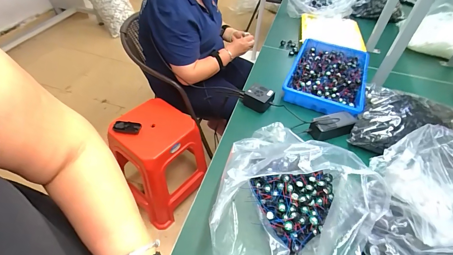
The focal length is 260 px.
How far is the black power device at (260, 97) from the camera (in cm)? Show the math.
Edge pixels: (243, 92), (270, 105)
True size: about 9.5 cm
Apparent size = sqrt((270 - 243)^2 + (105 - 92)^2) = 30 px
Distance = focal length * true size / apparent size = 260 * 9.5 / 30 = 82.3 cm
